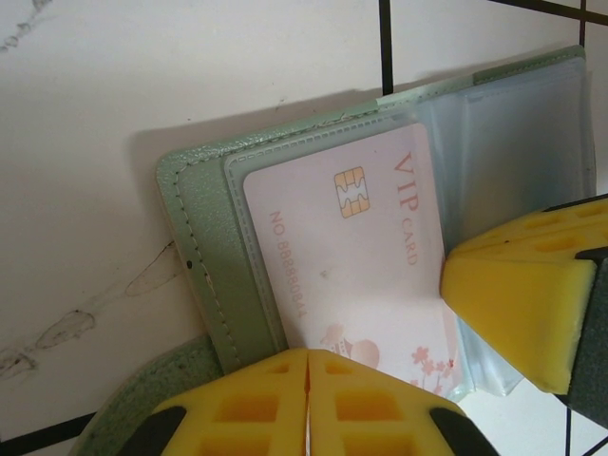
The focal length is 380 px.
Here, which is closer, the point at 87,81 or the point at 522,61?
the point at 87,81

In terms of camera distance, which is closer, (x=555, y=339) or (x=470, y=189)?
(x=555, y=339)

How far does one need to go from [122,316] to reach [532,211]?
0.455 feet

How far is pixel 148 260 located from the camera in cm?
7.9

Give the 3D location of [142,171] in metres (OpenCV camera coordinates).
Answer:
(-0.033, -0.012, 0.077)

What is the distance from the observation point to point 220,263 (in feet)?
0.274

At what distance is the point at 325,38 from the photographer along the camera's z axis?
0.307 feet

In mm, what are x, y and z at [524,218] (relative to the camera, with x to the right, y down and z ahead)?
(73, -4, 121)

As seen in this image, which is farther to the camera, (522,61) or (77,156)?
(522,61)

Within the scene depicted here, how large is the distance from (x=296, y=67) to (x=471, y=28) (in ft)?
0.214

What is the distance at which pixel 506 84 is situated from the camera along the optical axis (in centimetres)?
12.7

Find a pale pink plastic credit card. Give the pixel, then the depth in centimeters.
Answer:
[351,256], 9.9 centimeters

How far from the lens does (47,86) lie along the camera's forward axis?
6.8cm

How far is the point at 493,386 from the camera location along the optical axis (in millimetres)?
132

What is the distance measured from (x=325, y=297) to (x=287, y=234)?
0.065ft

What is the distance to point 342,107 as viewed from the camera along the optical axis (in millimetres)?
98

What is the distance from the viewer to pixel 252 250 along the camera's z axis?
0.284 feet

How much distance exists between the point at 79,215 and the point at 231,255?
0.031 meters
